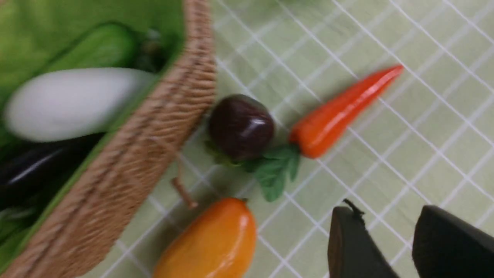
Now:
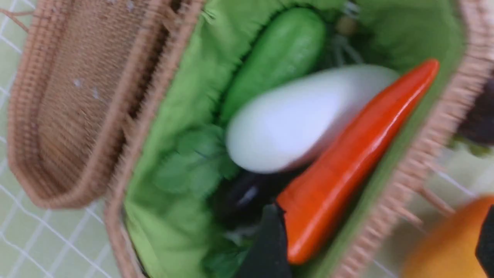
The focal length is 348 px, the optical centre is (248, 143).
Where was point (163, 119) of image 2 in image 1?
out of view
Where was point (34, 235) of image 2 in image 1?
out of view
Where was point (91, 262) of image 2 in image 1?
out of view
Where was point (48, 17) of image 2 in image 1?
out of view
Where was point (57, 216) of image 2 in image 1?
out of view
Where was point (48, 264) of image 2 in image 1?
out of view
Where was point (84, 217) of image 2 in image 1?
out of view
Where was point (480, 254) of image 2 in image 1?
on the gripper
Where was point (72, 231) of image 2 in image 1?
out of view
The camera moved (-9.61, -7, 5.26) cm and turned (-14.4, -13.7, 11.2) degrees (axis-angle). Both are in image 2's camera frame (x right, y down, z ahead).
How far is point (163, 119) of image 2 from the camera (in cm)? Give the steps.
Match in image 1: out of view, so can't triangulate
Depth by eye ≈ 22.8 cm
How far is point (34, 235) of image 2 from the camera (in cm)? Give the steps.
Match in image 1: out of view, so can't triangulate
Depth by eye ≈ 39.5 cm
